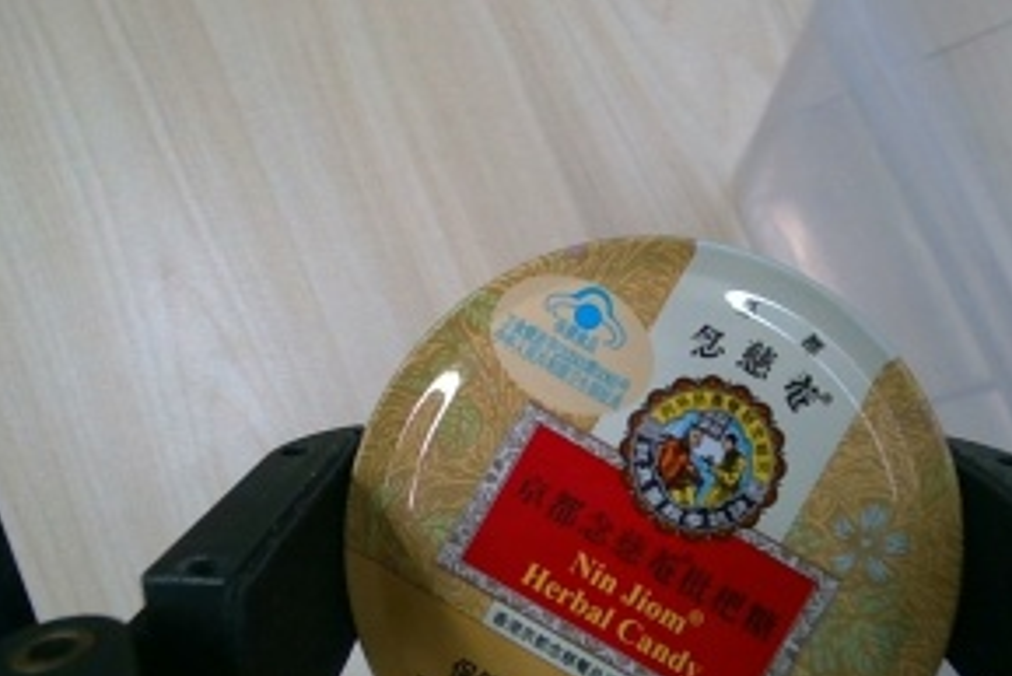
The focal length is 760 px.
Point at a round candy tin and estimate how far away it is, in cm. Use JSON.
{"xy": [653, 513], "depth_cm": 7.4}
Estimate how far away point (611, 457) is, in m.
0.07
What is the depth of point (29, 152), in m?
0.23
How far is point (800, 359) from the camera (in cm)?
7.3
